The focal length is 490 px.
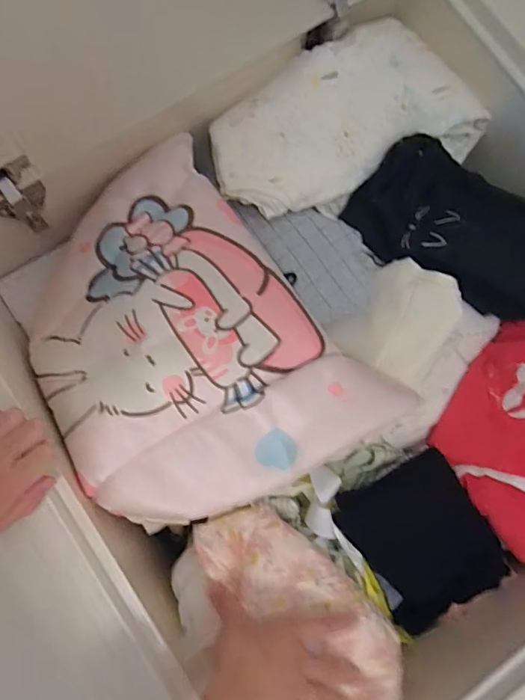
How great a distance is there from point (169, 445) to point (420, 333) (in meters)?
0.288

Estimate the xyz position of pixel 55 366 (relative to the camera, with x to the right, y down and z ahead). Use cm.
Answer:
(-20.6, 1.7, 48.8)

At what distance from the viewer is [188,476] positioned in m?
0.452

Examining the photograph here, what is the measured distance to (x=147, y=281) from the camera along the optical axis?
488mm

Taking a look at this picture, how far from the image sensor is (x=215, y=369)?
1.533 ft

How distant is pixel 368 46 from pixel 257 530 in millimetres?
529

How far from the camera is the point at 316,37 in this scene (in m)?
0.540

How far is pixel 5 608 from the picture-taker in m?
0.412

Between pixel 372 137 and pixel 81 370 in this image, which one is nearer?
pixel 81 370

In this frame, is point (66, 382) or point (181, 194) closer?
point (66, 382)

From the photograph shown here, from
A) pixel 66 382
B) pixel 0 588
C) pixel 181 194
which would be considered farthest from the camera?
pixel 181 194

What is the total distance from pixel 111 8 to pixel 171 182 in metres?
0.165

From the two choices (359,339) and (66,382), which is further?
(359,339)

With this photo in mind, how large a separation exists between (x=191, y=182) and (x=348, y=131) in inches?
7.34

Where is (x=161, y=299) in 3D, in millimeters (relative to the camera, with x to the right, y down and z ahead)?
(-100, -50, 482)

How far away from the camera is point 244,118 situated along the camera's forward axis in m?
0.549

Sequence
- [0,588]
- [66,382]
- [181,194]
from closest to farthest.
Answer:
[0,588], [66,382], [181,194]

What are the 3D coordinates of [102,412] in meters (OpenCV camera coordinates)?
(-0.149, 0.058, 0.454)

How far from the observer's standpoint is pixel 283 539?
47.3 cm

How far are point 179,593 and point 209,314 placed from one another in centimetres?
26.4

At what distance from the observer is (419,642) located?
19.78 inches

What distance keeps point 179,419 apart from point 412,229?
0.330 meters

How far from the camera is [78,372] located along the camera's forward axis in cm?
47.8
